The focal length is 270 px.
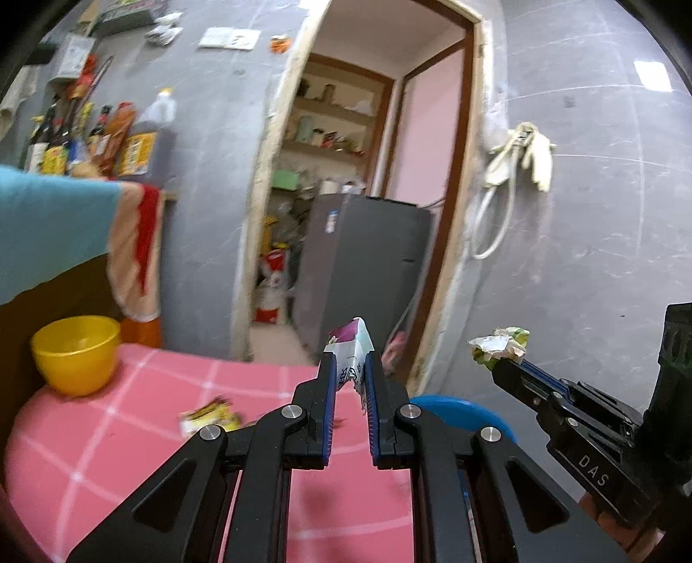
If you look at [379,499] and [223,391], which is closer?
[379,499]

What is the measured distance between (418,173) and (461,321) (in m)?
0.960

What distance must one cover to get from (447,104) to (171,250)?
5.076ft

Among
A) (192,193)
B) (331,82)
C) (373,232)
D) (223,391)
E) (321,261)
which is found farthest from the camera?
(331,82)

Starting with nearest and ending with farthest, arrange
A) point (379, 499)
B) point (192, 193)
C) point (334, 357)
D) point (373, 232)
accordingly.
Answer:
point (334, 357) → point (379, 499) → point (192, 193) → point (373, 232)

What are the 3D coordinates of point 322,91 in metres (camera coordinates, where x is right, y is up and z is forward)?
(-0.198, 1.598, 1.671)

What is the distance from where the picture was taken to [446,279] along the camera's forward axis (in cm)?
95.2

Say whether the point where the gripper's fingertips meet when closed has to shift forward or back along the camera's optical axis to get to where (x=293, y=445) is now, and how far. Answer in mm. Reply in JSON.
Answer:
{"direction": "back", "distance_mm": 64}

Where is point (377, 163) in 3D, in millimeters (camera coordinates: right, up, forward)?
(237, 988, 1880)

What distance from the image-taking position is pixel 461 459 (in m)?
0.062

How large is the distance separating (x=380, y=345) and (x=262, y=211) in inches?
38.01

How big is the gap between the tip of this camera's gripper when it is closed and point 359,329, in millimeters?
17

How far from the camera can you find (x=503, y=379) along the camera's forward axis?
0.136 m

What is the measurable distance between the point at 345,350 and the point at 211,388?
0.271 metres

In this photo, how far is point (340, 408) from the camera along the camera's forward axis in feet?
1.051

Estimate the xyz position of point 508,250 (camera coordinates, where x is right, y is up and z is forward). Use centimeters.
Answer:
(57.9, 14.7, 82.0)

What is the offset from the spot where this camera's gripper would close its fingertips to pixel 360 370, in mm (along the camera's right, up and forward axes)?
(6, 0, -18)

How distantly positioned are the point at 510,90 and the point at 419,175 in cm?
80.0

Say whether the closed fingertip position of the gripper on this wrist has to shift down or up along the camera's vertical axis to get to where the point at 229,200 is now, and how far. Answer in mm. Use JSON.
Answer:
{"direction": "up", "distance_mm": 274}

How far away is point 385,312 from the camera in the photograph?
133.2 centimetres

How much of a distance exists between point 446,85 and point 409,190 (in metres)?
0.754

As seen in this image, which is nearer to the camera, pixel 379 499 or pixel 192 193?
pixel 379 499

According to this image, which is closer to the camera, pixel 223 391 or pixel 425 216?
pixel 223 391

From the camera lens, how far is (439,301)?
0.980 meters

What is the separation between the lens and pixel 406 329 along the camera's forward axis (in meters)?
1.335

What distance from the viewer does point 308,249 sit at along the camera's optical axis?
1.473 metres

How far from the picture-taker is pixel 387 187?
72.49 inches
